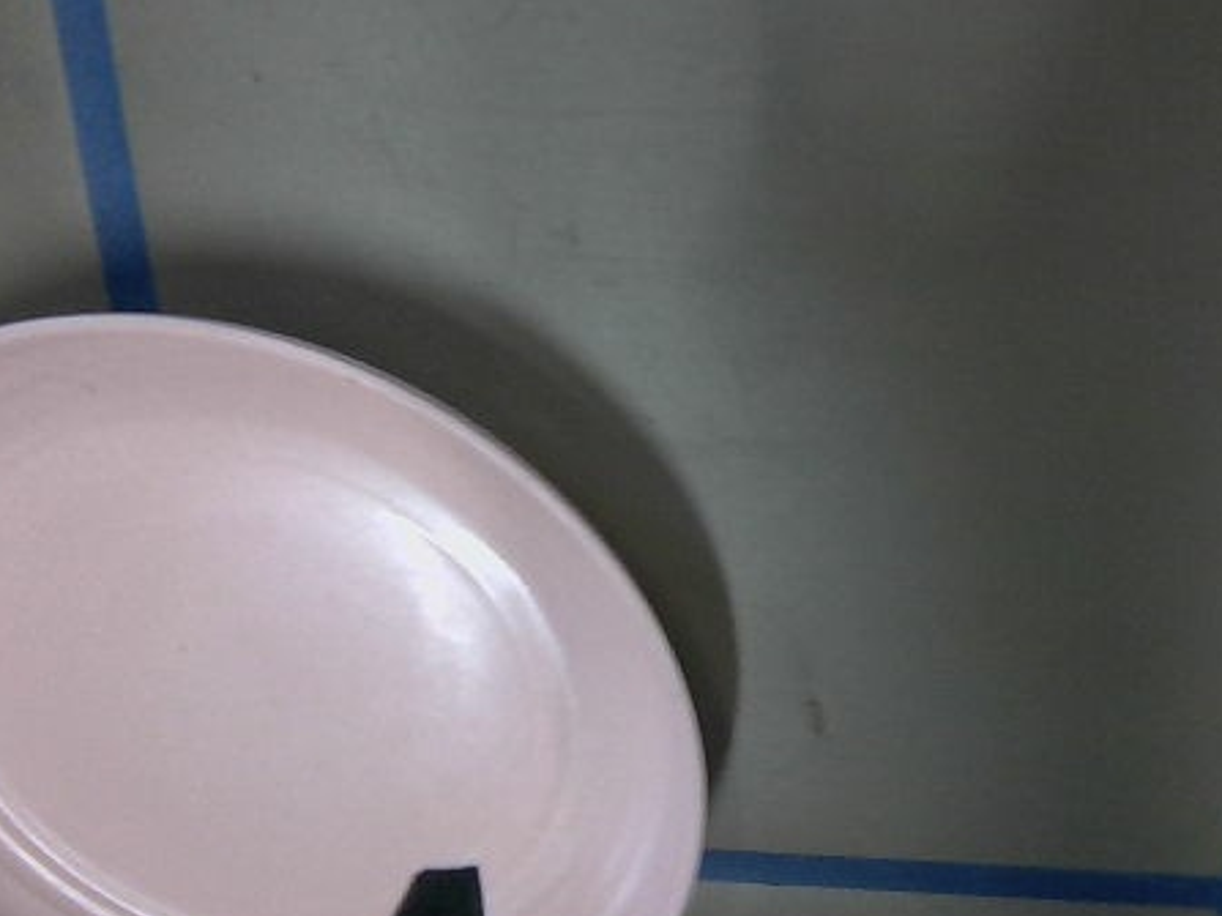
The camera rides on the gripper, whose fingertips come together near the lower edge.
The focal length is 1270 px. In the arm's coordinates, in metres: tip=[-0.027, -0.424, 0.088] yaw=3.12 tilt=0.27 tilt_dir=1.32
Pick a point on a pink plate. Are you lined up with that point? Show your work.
Pink plate: at (250, 643)
Spot straight below the gripper: (858, 514)
Gap right in the image ~ -0.134 m
Gap up in the image ~ -0.030 m
Image right, in the arm's axes = (cos(yaw), sin(yaw)) = (cos(3.12), sin(3.12)) = (-1.000, 0.022)
Image up, in the arm's axes = (-sin(yaw), cos(yaw)) = (-0.022, -1.000)
Move = gap right * image right + gap up * image up = -0.134 * (-1.000, 0.022) + (-0.030) * (-0.022, -1.000) = (0.135, 0.027) m
New position = tip + move = (-0.027, -0.424) + (0.135, 0.027) = (0.108, -0.397) m
Distance to move = sqrt(0.135**2 + 0.027**2) = 0.138 m
Lined up (within 0.02 m)? 0.138 >= 0.02, so no
